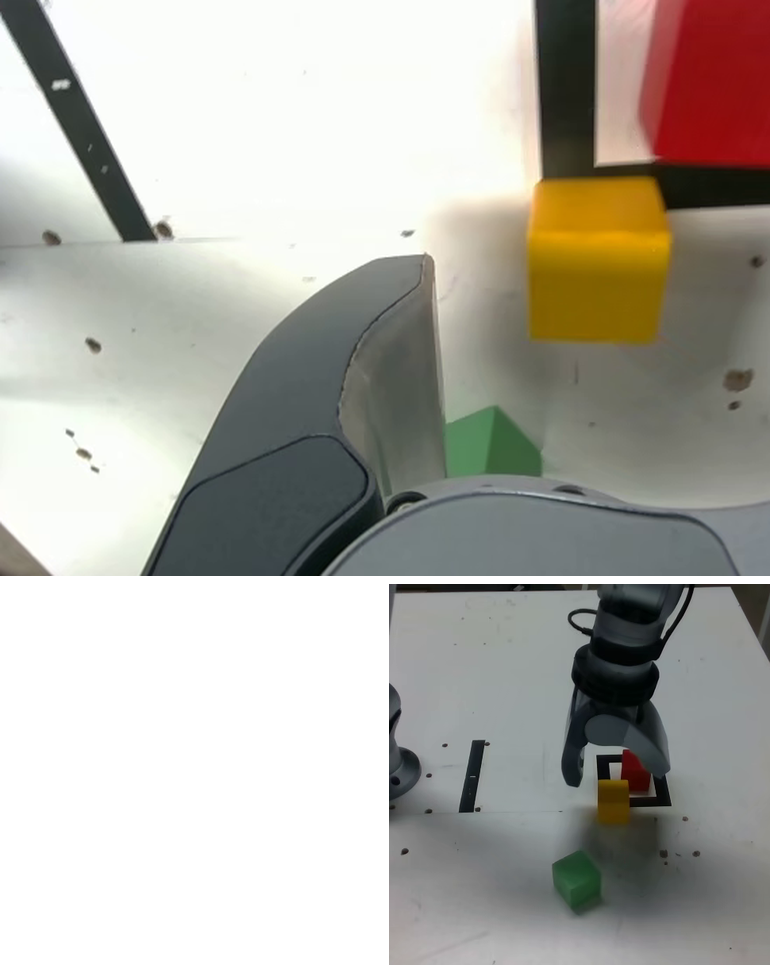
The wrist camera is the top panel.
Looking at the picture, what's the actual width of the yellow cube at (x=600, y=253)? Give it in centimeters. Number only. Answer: 3.9
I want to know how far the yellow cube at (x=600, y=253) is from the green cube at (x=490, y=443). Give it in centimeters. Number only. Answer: 11.8
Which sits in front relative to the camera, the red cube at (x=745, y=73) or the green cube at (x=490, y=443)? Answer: red cube
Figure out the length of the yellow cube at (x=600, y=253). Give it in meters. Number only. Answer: 0.056
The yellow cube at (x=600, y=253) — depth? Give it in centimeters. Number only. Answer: 15.4
